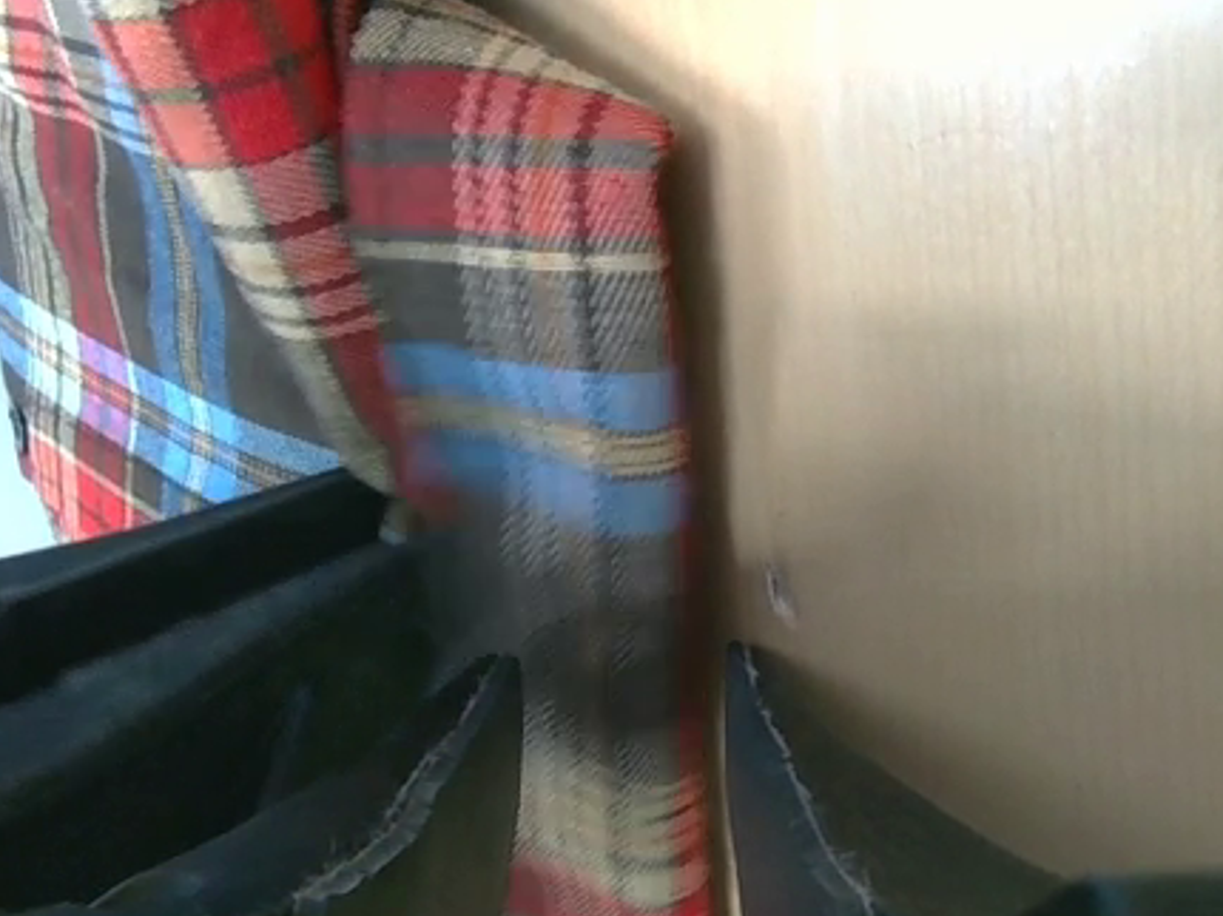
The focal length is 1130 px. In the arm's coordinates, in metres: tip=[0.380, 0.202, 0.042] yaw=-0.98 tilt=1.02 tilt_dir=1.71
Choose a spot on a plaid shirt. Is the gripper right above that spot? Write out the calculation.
Plaid shirt: at (311, 223)
Spot straight below the gripper: (623, 674)
Error right in the image ≈ -0.026 m
Error up in the image ≈ 0.057 m
Image right, in the arm's axes = (cos(yaw), sin(yaw)) = (cos(-0.98), sin(-0.98)) = (0.557, -0.830)
Image up, in the arm's axes = (-sin(yaw), cos(yaw)) = (0.830, 0.557)
Move = error right · image right + error up · image up = -0.026 · (0.557, -0.830) + 0.057 · (0.830, 0.557) = (0.033, 0.053) m
New position = tip + move = (0.380, 0.202) + (0.033, 0.053) = (0.413, 0.255) m
Length of the move = √(0.033² + 0.053²) = 0.062 m
Lined up (within 0.02 m)? 0.062 ≥ 0.02, so no
